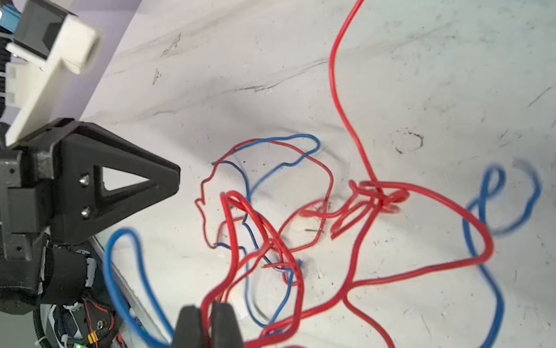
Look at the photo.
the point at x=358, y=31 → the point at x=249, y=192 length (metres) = 0.186
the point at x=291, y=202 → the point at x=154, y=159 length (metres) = 0.148
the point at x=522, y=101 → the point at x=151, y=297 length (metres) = 0.373
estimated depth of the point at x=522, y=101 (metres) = 0.276
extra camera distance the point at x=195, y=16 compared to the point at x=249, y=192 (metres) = 0.135
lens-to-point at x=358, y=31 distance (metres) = 0.352
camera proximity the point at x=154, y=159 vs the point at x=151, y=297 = point at x=154, y=159
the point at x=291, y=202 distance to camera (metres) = 0.338
